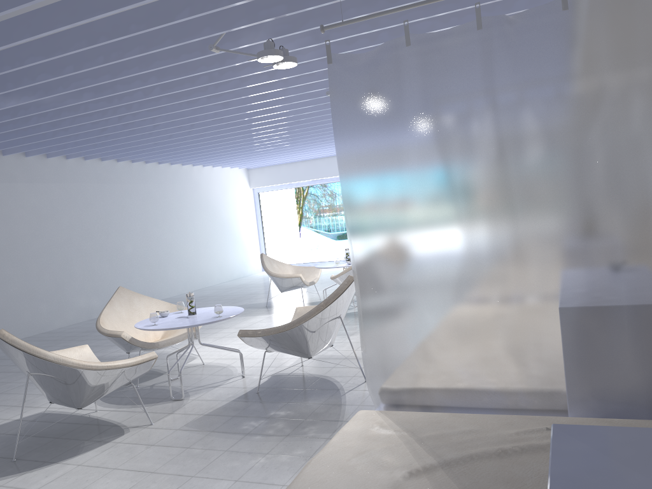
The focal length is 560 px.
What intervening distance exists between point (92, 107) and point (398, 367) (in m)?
4.47

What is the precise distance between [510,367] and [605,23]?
1.29m

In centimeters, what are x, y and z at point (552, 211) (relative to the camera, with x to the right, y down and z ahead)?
(83, -12, 206)

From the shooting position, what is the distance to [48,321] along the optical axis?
7974 millimetres

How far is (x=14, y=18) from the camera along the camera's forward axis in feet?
11.3

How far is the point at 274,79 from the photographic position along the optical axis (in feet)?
16.8

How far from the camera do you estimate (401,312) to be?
7.71ft

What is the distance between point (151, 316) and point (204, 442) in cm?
124

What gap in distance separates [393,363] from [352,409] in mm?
1203

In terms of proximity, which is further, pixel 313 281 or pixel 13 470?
pixel 313 281

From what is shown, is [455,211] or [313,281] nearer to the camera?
[455,211]

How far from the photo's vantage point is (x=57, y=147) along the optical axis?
25.0 ft

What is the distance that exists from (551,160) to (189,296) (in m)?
2.98

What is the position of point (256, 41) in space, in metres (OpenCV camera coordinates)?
(-0.49, -1.43, 3.98)

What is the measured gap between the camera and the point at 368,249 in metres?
2.37

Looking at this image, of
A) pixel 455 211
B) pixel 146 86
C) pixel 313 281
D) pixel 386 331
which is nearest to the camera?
pixel 455 211

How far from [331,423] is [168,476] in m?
0.94

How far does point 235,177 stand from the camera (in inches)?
505

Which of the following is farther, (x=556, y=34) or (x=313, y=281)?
(x=313, y=281)

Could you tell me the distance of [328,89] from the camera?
237 inches

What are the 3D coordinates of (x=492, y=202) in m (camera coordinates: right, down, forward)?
(0.63, -0.16, 2.15)

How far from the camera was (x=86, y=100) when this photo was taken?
5.09 metres

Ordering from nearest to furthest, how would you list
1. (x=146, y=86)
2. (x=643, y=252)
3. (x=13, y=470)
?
(x=643, y=252), (x=13, y=470), (x=146, y=86)
